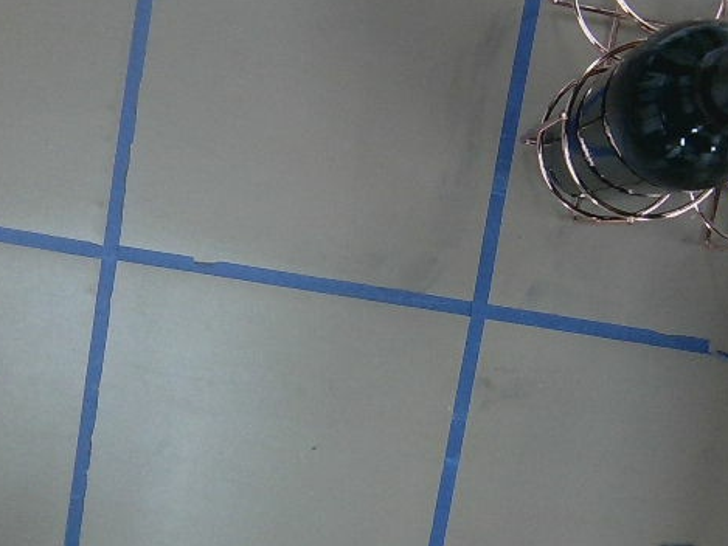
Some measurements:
The camera sees the surface at (641, 373) at a depth of 467 mm.
The estimated depth of the surface at (6, 149) from the camera is 475 mm.
In this image, the depth of the surface at (92, 238) is roughly 476 mm.
The surface at (70, 259) appears at a camera distance of 478 mm.
From the lens, the surface at (581, 82) is about 351 mm away.
Relative to the camera, the surface at (249, 196) sits at a depth of 470 mm.
The estimated distance from the surface at (6, 149) to the surface at (585, 346) is 399 mm.
